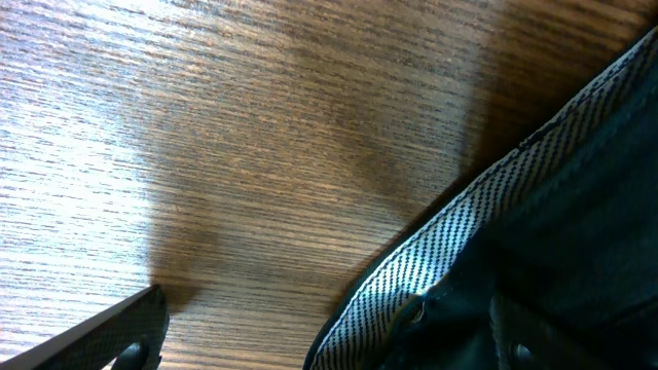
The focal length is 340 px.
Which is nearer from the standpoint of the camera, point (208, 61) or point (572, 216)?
point (208, 61)

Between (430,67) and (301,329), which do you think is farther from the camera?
(301,329)

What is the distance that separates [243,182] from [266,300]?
0.041m

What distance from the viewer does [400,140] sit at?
8.1cm

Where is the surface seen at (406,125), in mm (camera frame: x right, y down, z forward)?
(18, -14, 80)

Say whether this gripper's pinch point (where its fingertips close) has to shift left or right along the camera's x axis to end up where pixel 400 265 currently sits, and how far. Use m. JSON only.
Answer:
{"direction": "right", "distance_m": 0.022}

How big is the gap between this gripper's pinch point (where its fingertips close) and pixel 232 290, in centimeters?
2.8

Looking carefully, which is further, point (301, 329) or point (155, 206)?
point (301, 329)

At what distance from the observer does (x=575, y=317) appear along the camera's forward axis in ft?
0.363

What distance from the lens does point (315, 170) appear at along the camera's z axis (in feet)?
0.271

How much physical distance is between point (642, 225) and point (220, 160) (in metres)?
0.118

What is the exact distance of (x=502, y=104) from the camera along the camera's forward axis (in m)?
0.079

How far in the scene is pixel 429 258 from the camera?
9.7 centimetres

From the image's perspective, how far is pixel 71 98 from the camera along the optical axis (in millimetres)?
69

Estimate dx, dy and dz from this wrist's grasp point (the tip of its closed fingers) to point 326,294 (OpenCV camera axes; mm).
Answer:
(0, 0, 8)

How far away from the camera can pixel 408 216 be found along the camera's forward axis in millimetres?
92

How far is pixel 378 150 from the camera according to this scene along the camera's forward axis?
0.268 feet

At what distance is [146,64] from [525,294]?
0.122m

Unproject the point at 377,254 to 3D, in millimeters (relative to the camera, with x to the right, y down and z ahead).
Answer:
(14, 20, 98)

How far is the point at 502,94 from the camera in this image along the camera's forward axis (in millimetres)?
78

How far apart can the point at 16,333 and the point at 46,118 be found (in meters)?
0.072

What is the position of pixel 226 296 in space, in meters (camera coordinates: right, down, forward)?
(-0.031, 0.033, 0.099)

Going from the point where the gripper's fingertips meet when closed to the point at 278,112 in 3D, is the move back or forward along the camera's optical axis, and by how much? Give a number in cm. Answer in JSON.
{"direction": "back", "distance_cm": 2.0}

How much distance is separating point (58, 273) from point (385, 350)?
10.1 centimetres

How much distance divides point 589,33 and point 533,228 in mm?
51
